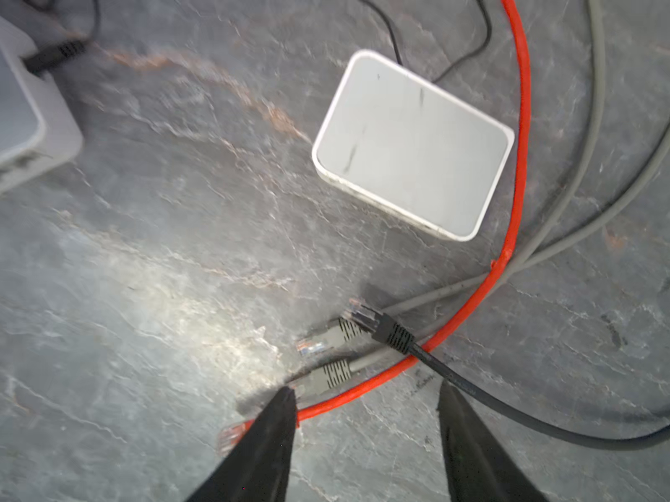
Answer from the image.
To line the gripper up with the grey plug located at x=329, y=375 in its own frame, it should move 0.021 m to the left and 0.061 m down.
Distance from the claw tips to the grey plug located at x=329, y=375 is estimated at 0.088 m.
